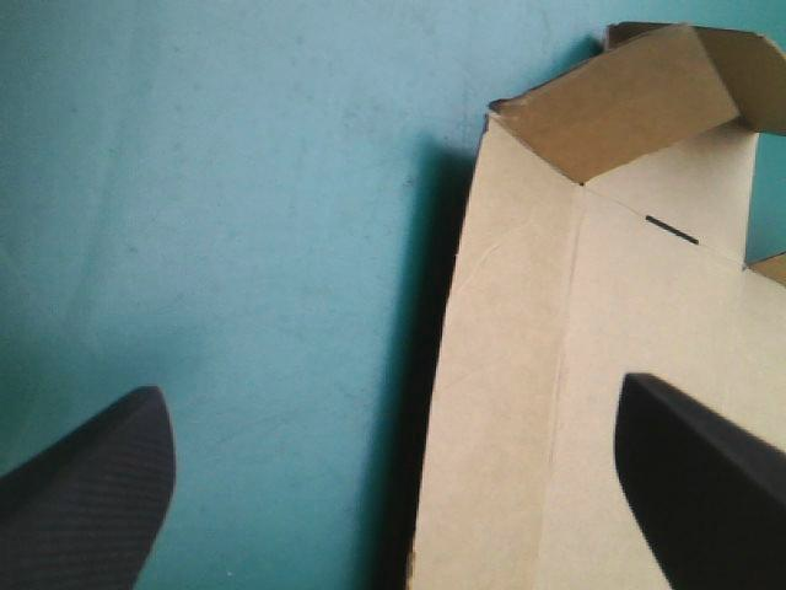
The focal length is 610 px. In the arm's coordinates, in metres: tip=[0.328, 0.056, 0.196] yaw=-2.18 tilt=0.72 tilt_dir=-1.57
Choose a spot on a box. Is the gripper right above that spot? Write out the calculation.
Box: pixel (602, 269)
Spot straight below the gripper: (189, 363)
Offset right in the picture ≈ 0.237 m
Offset up in the picture ≈ 0.031 m
Picture right, in the arm's axes = (cos(yaw), sin(yaw)) = (cos(-2.18), sin(-2.18)) = (-0.572, -0.820)
Picture up, in the arm's axes = (-sin(yaw), cos(yaw)) = (0.820, -0.572)
Move = offset right × picture right + offset up × picture up = 0.237 × (-0.572, -0.820) + 0.031 × (0.820, -0.572) = (-0.110, -0.212) m
Goal = tip + move = (0.328, 0.056) + (-0.110, -0.212) = (0.218, -0.156) m
Distance to move = √((-0.110)² + (-0.212)²) = 0.239 m
Lined up (within 0.02 m)? 0.239 ≥ 0.02, so no
